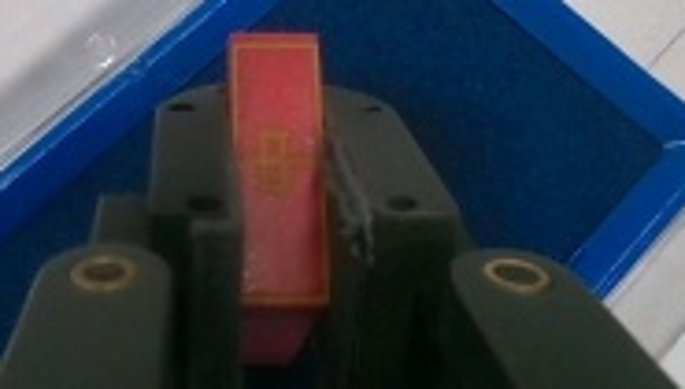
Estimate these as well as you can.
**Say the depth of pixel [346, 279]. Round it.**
9 centimetres

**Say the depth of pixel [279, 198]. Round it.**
10 centimetres

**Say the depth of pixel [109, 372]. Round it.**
6 centimetres

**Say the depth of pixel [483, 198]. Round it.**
14 centimetres

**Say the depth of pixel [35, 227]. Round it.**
12 centimetres

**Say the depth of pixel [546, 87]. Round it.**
15 centimetres

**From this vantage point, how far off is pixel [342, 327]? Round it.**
9 centimetres

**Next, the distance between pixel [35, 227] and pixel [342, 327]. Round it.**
6 centimetres

